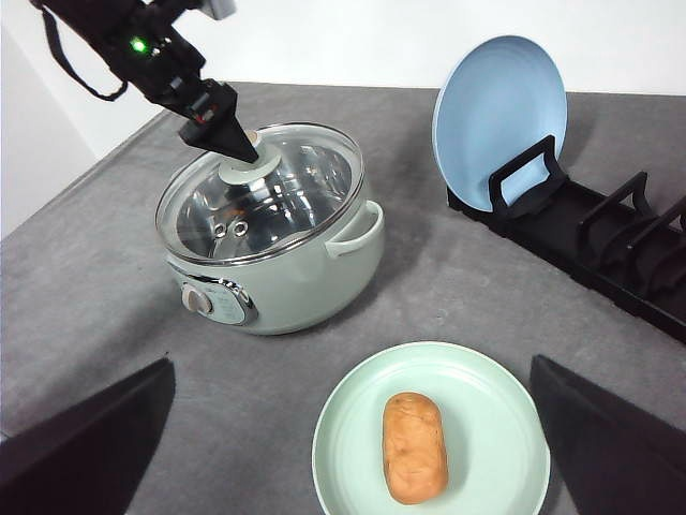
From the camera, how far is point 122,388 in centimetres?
10.2

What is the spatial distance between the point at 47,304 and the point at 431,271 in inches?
21.44

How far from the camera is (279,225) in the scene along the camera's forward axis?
55.5cm

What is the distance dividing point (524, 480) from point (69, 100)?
1554 millimetres

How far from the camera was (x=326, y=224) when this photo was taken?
1.562 feet

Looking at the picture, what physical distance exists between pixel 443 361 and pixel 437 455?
0.366 ft

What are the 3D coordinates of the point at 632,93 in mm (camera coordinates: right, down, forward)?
(422, -244, 733)

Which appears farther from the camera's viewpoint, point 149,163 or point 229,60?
point 229,60

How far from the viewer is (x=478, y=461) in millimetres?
414

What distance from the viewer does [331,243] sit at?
0.48 metres

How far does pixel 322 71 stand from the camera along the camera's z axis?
0.98m

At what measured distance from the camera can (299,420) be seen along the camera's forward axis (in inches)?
19.10

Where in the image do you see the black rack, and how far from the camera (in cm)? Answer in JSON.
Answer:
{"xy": [600, 243], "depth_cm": 53.2}

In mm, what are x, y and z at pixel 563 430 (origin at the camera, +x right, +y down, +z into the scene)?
(43, 36, 100)

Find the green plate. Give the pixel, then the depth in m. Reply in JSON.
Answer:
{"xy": [354, 429], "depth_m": 0.454}

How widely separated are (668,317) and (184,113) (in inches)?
19.02

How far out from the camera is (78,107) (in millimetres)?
1435

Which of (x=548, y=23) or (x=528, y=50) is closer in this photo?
(x=528, y=50)

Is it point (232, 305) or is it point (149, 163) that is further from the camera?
point (149, 163)
